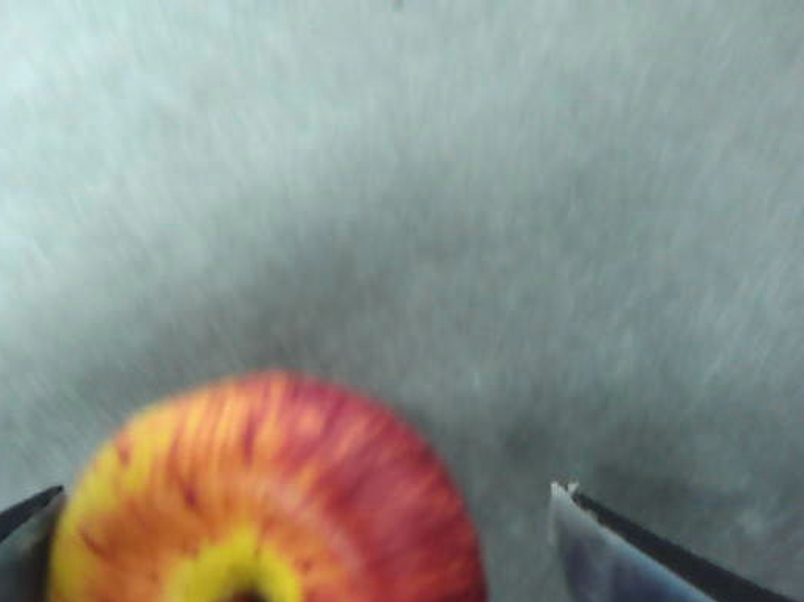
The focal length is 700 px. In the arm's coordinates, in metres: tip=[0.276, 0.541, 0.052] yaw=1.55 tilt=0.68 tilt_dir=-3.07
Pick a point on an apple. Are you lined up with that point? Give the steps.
Apple: pixel (277, 574)
Where the gripper would land if lowered straight down: (319, 505)
Error right in the image ≈ -0.005 m
Error up in the image ≈ -0.013 m
Image right, in the arm's axes = (cos(yaw), sin(yaw)) = (cos(1.55), sin(1.55)) = (0.021, 1.000)
Image up, in the arm's axes = (-sin(yaw), cos(yaw)) = (-1.000, 0.021)
Move = error right × image right + error up × image up = -0.005 × (0.021, 1.000) + (-0.013) × (-1.000, 0.021) = (0.013, -0.005) m
Goal = tip + move = (0.276, 0.541) + (0.013, -0.005) = (0.289, 0.536) m
Distance to move = √(0.013² + (-0.005)²) = 0.014 m
Lined up (within 0.02 m)? 0.014 < 0.02, so yes
